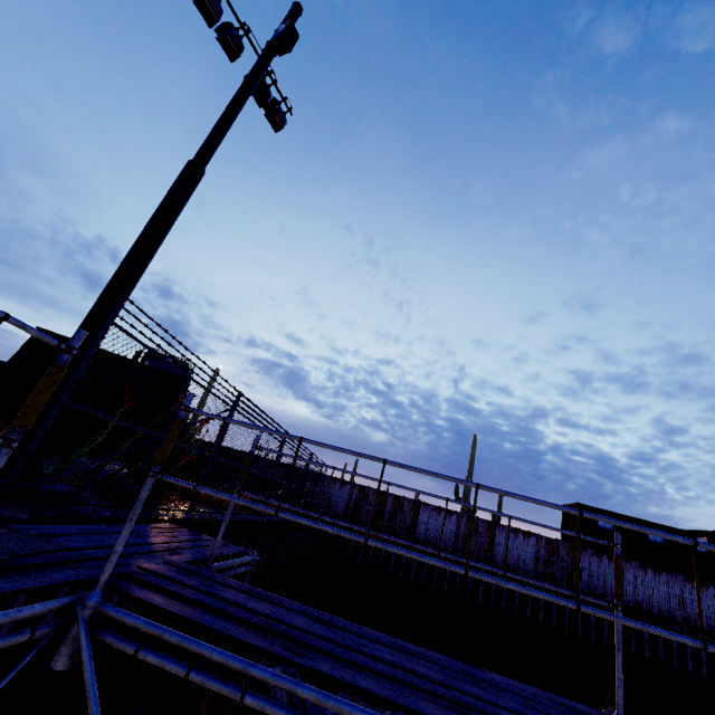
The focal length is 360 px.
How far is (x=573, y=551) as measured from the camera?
18.1m

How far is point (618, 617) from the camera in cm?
197

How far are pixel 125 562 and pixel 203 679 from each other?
1.46 metres

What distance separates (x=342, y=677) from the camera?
2.12 metres

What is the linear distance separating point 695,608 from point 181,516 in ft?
76.3

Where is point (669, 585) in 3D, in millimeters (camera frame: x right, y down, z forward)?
(14944, 10934, 17109)

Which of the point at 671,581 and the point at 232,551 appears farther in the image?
the point at 671,581

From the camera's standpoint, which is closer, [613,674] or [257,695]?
[257,695]

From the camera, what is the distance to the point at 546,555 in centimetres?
1811

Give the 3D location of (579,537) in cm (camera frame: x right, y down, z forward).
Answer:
(134, 109, 215)

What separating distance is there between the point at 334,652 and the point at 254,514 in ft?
29.9

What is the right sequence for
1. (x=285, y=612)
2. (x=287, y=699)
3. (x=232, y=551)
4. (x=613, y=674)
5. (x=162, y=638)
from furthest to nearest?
1. (x=613, y=674)
2. (x=287, y=699)
3. (x=232, y=551)
4. (x=285, y=612)
5. (x=162, y=638)

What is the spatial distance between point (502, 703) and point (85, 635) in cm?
273

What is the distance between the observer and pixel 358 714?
6.26 feet

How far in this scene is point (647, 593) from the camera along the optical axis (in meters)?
17.1

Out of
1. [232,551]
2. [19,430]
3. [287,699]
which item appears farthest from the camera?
[287,699]

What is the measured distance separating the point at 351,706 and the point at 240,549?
3650 mm

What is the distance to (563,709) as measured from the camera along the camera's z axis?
2662 mm

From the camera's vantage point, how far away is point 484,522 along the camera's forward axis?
19000 millimetres

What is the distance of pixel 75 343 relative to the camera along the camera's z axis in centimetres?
190

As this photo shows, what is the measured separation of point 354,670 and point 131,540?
2.78m

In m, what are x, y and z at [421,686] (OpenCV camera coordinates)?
(0.42, 2.15, 2.33)
